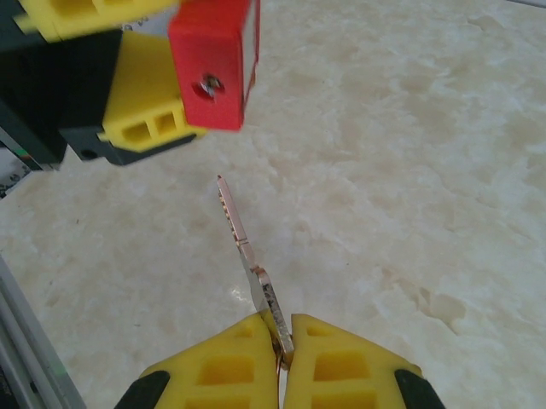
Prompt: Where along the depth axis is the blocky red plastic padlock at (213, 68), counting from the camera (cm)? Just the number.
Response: 10.1

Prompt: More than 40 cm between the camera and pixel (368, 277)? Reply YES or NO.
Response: NO

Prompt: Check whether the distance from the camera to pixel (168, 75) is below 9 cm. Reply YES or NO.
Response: NO

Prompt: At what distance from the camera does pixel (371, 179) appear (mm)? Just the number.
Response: 365

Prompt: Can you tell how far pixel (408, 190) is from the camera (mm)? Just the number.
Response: 349

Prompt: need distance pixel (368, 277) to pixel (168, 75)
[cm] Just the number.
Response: 25.1

